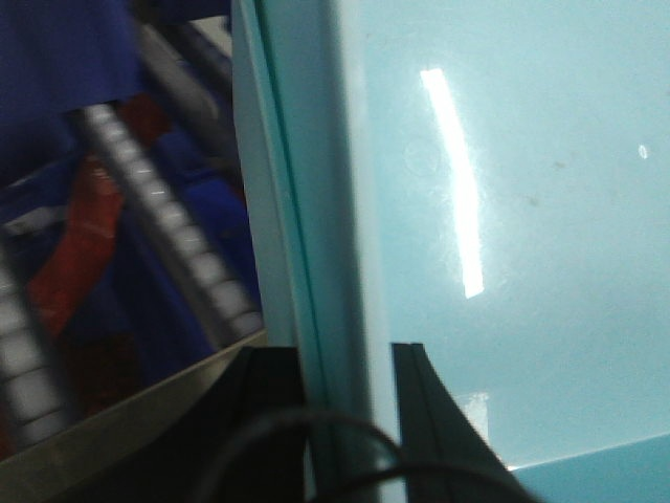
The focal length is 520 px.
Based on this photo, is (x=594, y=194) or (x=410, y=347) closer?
(x=410, y=347)

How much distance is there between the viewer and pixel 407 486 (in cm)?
6.7

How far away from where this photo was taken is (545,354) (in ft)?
0.612

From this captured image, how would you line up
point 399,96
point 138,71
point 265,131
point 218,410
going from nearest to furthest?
point 218,410
point 265,131
point 399,96
point 138,71

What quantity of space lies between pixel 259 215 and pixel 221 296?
0.285 meters

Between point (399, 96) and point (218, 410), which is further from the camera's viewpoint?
point (399, 96)

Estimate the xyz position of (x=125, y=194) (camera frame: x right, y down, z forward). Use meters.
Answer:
(-0.199, -0.034, 0.520)

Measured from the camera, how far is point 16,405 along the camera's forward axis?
1.123 ft

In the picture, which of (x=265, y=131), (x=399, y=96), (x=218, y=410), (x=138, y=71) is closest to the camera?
(x=218, y=410)

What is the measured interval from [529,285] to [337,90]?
0.130 meters

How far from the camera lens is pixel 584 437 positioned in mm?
198

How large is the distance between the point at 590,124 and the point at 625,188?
0.030 metres

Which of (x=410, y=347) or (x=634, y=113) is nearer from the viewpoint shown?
(x=410, y=347)

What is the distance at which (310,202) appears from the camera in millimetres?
101

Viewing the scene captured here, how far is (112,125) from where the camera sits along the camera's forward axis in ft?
1.837

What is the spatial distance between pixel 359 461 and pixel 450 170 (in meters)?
0.102

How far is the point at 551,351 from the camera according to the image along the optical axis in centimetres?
18.8

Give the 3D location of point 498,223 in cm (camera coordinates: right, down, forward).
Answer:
(6.0, -0.2, 17.8)

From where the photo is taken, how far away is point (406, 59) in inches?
6.46

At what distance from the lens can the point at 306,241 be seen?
0.104 meters

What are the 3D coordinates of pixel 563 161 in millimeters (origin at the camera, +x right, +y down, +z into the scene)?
(92, -25, 198)

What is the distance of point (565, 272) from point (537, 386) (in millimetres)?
42
